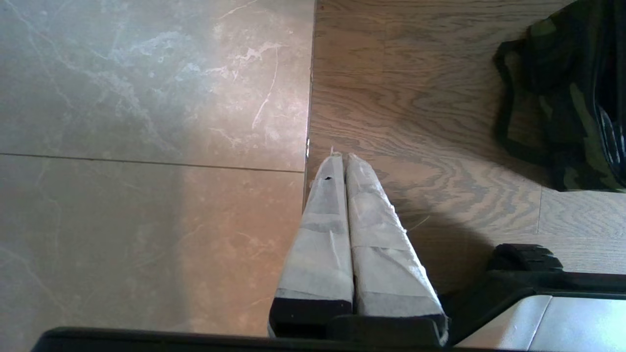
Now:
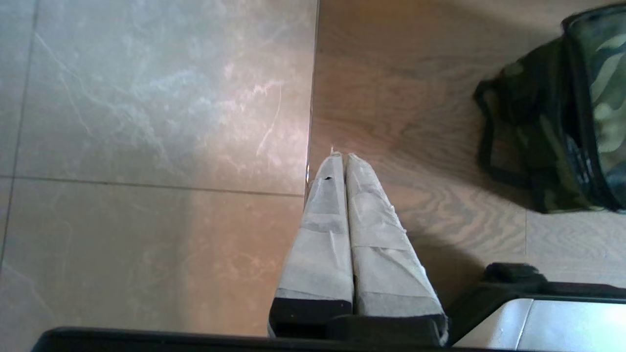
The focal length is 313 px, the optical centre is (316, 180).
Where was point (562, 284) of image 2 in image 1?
[581, 275]
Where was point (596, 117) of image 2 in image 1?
out of view
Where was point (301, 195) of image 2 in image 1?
[301, 172]
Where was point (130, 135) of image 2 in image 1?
[114, 107]
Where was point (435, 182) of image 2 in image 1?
[445, 156]
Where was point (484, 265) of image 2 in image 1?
[493, 244]
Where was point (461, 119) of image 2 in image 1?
[478, 87]
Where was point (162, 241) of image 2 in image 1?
[156, 220]
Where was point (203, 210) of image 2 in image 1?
[197, 187]
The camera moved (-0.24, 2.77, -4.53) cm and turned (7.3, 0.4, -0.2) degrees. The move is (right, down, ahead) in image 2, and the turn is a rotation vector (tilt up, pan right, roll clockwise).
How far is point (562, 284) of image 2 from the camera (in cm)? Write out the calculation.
Match in image 1: (581, 275)
Lens distortion: small
Without the rotation = (581, 275) rotated by (-7.3, -0.4, 0.2) degrees = (590, 321)
Shift in y = 321 - 284 = 37 px
Pixels from centre = 321 - 180 = 141 px
Depth = (focal length * move down - pixels from centre * move ahead) / shift = (313 * 2.77 - 141 * (-4.53)) / 37 = (867.01 - (-638.73)) / 37 = 1505.74 / 37 = 40.7 cm
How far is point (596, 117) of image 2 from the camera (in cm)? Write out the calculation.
Match in image 1: out of view, so can't triangulate
Estimated depth: about 46.8 cm
